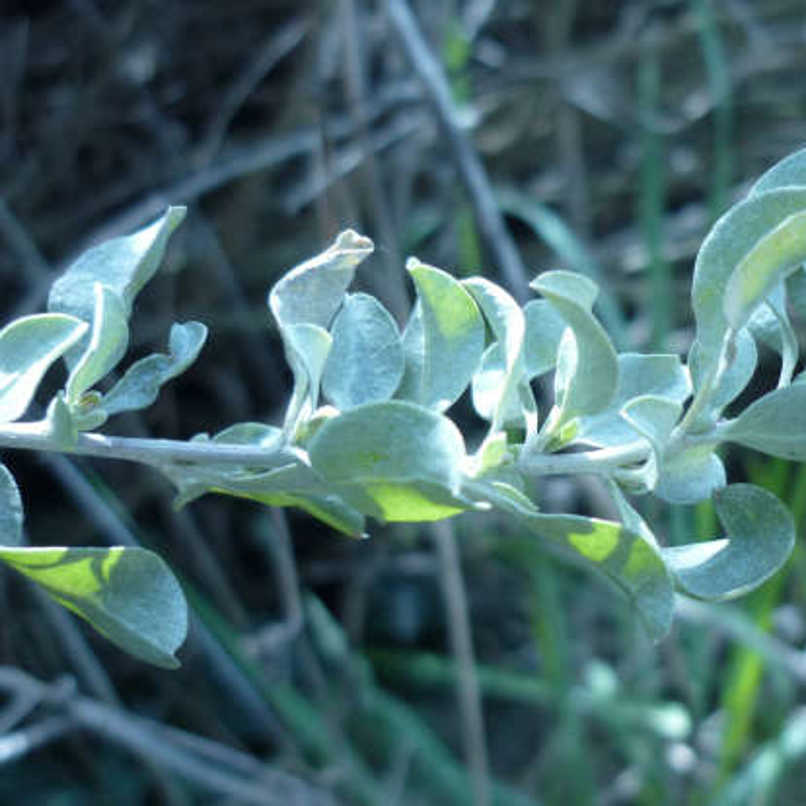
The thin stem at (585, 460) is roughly 0.2 cm across.
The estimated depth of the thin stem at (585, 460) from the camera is 20.8 cm.
